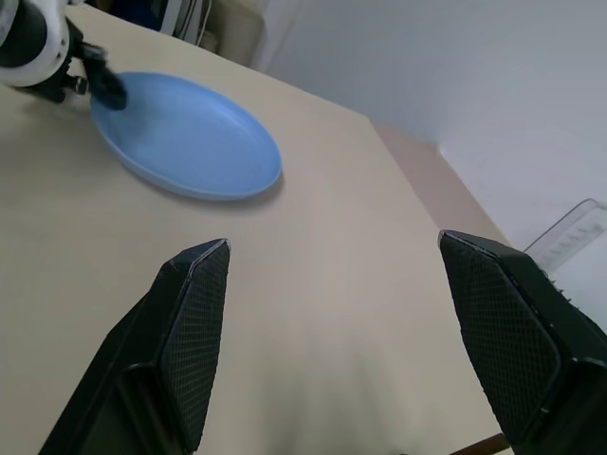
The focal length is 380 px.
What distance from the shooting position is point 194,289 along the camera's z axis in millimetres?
73

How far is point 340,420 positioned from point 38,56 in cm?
32.2

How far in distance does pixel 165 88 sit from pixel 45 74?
0.548 ft

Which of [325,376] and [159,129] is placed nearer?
[325,376]

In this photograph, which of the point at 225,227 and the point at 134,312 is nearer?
the point at 134,312

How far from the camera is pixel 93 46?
0.303m

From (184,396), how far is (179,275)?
2.2 cm

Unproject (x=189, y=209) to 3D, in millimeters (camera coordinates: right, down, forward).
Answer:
(-95, -15, 324)

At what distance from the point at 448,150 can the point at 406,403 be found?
600 millimetres

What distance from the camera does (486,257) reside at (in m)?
0.077

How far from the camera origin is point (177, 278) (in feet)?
0.236

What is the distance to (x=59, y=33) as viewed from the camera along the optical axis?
0.834ft

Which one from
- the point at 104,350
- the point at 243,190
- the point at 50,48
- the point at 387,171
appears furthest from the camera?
the point at 387,171

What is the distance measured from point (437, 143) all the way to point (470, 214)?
0.207 m

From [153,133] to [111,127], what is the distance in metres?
0.045

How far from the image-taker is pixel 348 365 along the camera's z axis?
0.959 ft

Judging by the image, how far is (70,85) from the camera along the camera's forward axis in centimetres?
30.5

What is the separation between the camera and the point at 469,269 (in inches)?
3.34

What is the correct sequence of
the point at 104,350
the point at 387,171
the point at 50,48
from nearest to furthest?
the point at 104,350, the point at 50,48, the point at 387,171

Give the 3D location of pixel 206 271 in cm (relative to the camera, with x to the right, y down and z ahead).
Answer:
(-2.0, 1.0, 8.2)

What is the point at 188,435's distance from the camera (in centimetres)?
6.7

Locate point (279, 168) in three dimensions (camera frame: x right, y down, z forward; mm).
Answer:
(-22, -65, 416)
